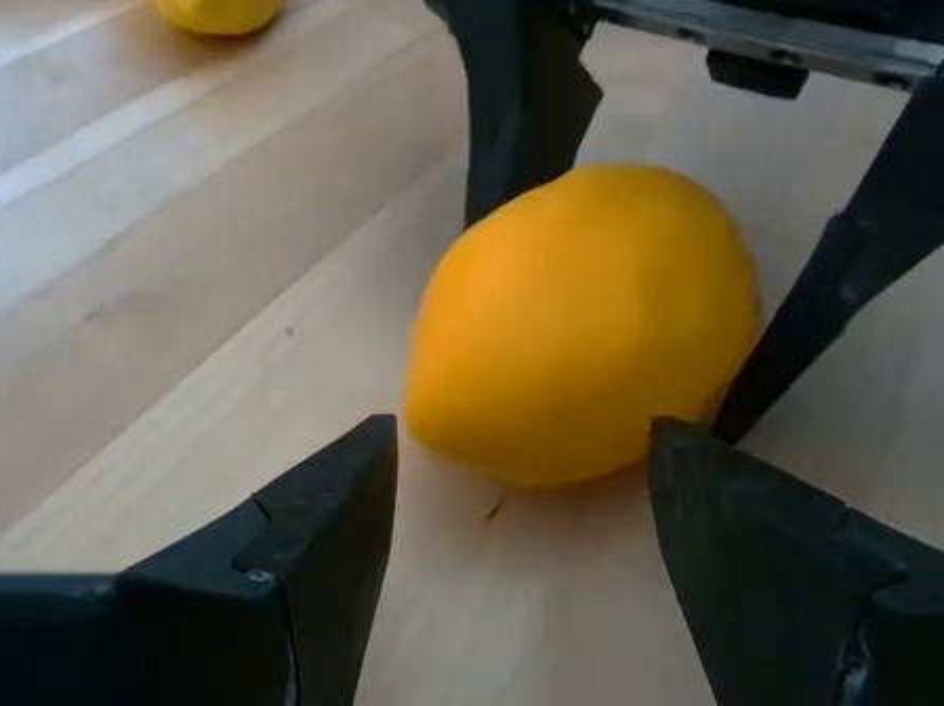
- What would it take, sideways and vertically, for the arm to point at the fruit at (585, 326)? Give it in cm. Format: JSON Positive means right and up.
- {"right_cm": 1.2, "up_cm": 1.9}
- Along the approach vector, what's the offset from the TCP to the fruit at (585, 326)? Give it in cm. Format: JSON
- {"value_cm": 0.7}
